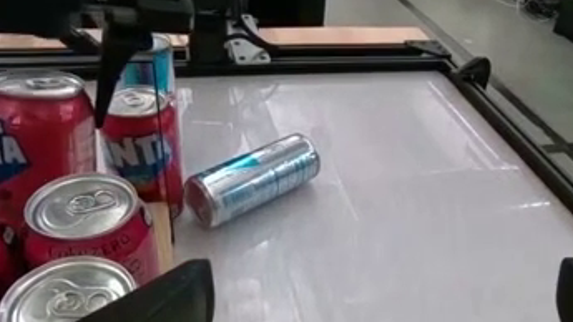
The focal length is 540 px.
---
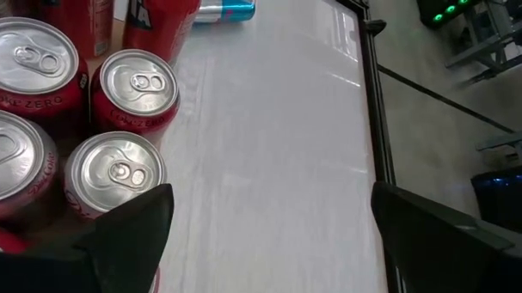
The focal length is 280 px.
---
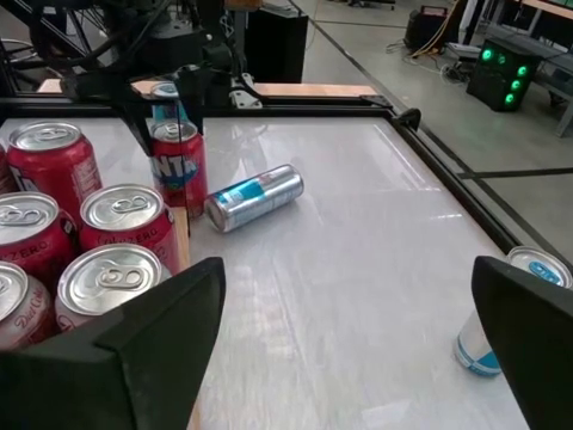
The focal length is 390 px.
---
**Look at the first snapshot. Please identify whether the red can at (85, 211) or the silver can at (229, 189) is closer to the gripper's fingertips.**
red can

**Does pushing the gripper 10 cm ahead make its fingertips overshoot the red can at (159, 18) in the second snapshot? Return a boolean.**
false

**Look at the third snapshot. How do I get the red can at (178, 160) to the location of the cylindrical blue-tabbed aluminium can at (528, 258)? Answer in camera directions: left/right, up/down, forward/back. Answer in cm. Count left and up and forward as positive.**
[-33.9, -10.0, -11.3]

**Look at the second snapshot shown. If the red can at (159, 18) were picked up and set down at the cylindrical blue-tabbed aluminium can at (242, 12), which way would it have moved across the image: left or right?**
right

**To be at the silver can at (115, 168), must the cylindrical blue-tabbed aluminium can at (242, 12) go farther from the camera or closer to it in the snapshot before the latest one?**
closer

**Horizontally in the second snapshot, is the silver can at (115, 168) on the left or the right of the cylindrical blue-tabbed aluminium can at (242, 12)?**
left

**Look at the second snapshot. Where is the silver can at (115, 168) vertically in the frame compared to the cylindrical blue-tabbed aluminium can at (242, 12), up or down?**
down

